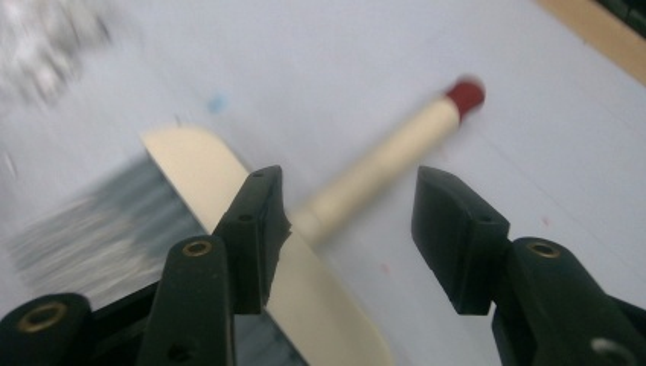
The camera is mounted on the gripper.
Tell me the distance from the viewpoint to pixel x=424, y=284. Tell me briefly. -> It's 17.2 centimetres away.
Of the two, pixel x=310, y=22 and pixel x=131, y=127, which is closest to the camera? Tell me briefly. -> Pixel x=131, y=127, I think.
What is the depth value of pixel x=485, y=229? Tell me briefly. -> Approximately 7.2 centimetres.
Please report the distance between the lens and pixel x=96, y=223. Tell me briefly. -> Around 15.7 centimetres.
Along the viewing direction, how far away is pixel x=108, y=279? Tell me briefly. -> 14.9 centimetres from the camera.
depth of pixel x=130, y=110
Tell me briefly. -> Maybe 18.1 centimetres.
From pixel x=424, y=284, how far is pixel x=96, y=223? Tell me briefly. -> About 16.5 centimetres.
